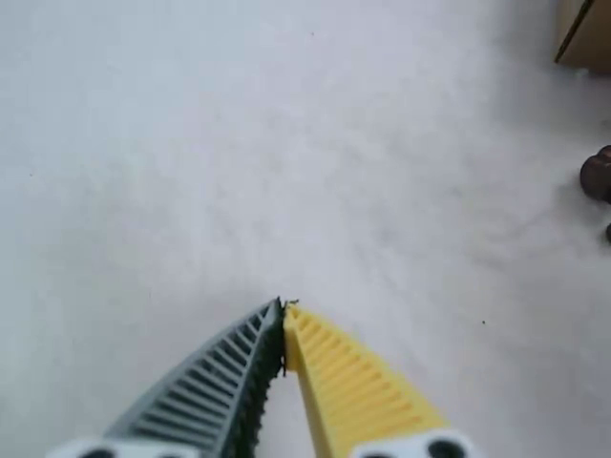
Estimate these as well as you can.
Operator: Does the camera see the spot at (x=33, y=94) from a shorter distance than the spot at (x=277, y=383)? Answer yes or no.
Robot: No.
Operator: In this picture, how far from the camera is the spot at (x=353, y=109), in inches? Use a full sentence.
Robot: The distance between the lens and the spot at (x=353, y=109) is 7.8 inches.
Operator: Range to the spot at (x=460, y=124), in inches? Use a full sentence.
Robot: From where the picture was taken, the spot at (x=460, y=124) is about 7.5 inches away.
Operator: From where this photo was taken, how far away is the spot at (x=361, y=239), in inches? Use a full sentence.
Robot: Relative to the camera, the spot at (x=361, y=239) sits at a depth of 6.9 inches.
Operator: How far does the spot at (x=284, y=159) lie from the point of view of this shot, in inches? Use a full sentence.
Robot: The distance from the camera to the spot at (x=284, y=159) is 7.5 inches.
